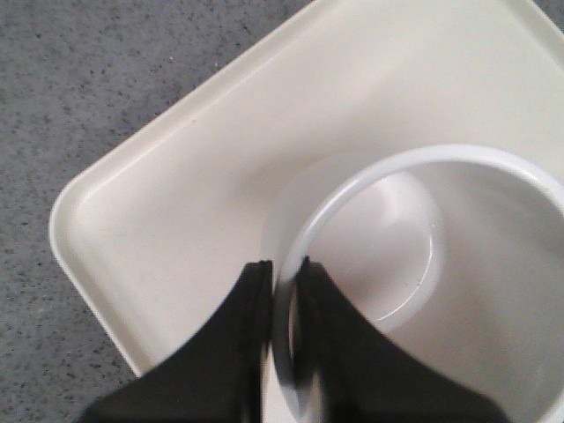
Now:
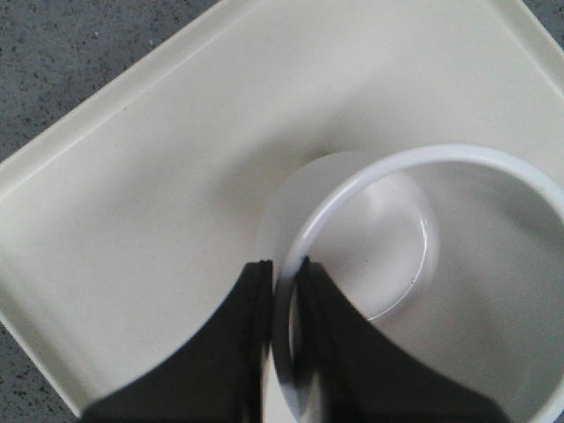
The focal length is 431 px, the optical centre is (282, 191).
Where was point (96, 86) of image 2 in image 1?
[170, 102]
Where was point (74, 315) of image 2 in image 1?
[144, 299]
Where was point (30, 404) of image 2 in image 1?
[103, 376]
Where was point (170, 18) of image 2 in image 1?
[233, 44]
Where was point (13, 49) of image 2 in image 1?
[103, 72]
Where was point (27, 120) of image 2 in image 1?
[112, 130]
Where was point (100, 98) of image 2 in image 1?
[173, 112]
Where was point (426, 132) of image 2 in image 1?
[464, 143]
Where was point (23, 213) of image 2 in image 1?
[106, 209]
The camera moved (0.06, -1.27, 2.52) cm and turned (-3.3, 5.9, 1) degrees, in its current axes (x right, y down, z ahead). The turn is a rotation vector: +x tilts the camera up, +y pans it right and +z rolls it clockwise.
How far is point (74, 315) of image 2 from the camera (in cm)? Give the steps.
In image 1: (144, 299)
Lens distortion: small
Without the rotation = (144, 299) rotated by (3.3, -5.9, -1) degrees = (97, 279)
Disparity in y = 279 - 315 = -36 px
Pixels from centre = 279 - 191 = 88 px
Depth = (focal length * move down - pixels from centre * move ahead) / disparity = (431 * (-1.27) - 88 * 2.52) / (-36) = (-547.37 - 221.76) / (-36) = -769.13 / (-36) = 21.4 cm
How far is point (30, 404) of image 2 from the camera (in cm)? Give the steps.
In image 1: (103, 376)
Lens distortion: small
Without the rotation = (103, 376) rotated by (3.3, -5.9, -1) degrees = (57, 359)
Disparity in y = 359 - 404 = -45 px
Pixels from centre = 359 - 191 = 168 px
Depth = (focal length * move down - pixels from centre * move ahead) / disparity = (431 * (-1.27) - 168 * 2.52) / (-45) = (-547.37 - 423.36) / (-45) = -970.73 / (-45) = 21.6 cm
